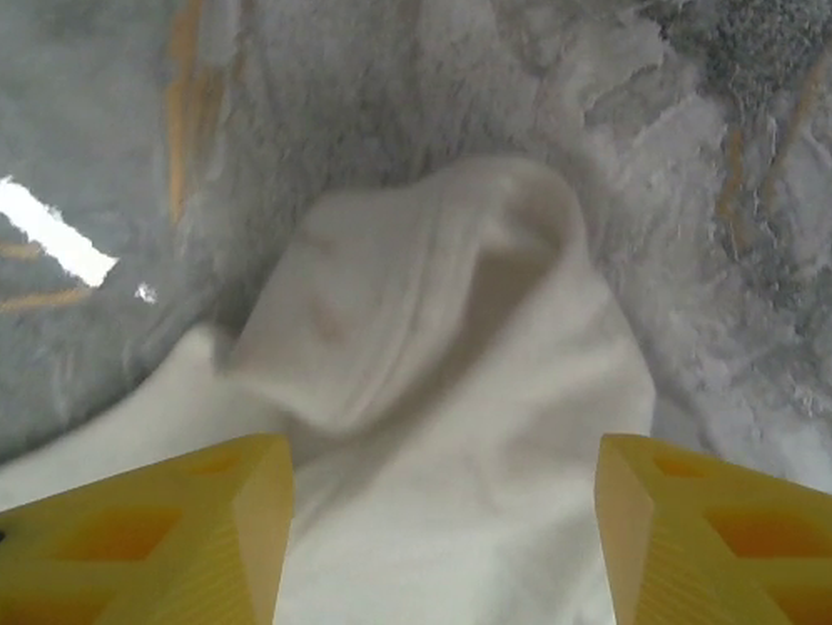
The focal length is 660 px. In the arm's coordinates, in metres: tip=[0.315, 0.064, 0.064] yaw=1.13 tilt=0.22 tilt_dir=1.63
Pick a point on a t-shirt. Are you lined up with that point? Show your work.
T-shirt: at (443, 325)
Going straight down, the gripper lands at: (420, 390)
Error right in the image ≈ 0.005 m
Error up in the image ≈ 0.010 m
Image right, in the arm's axes = (cos(yaw), sin(yaw)) = (cos(1.13), sin(1.13)) = (0.427, 0.904)
Image up, in the arm's axes = (-sin(yaw), cos(yaw)) = (-0.904, 0.427)
Move = error right · image right + error up · image up = 0.005 · (0.427, 0.904) + 0.010 · (-0.904, 0.427) = (-0.007, 0.009) m
Goal = tip + move = (0.315, 0.064) + (-0.007, 0.009) = (0.308, 0.073) m
Length of the move = √((-0.007)² + 0.009²) = 0.011 m
Lined up (within 0.02 m)? 0.011 < 0.02, so yes
